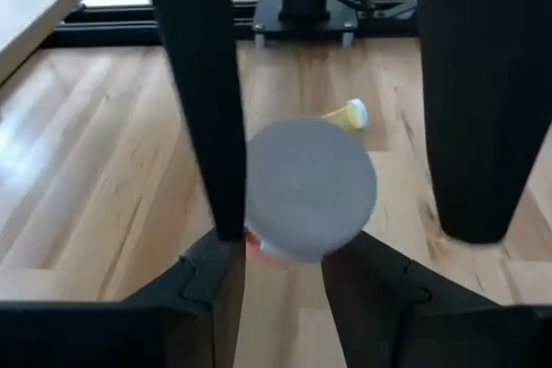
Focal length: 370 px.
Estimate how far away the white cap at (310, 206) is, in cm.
7.6
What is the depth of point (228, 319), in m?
0.071
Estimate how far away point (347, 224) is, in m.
0.069
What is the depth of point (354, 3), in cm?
43.1
